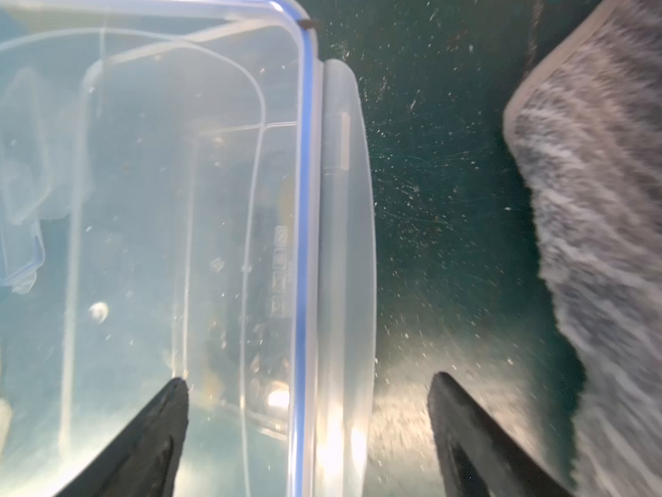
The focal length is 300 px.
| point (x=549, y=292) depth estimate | 0.158 metres |
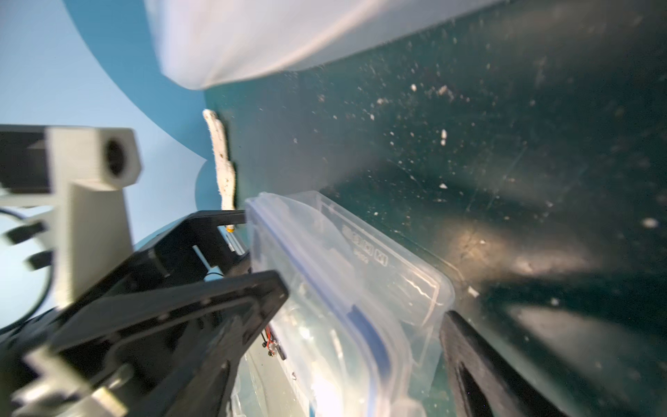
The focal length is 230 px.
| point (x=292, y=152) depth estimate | 0.206 metres |
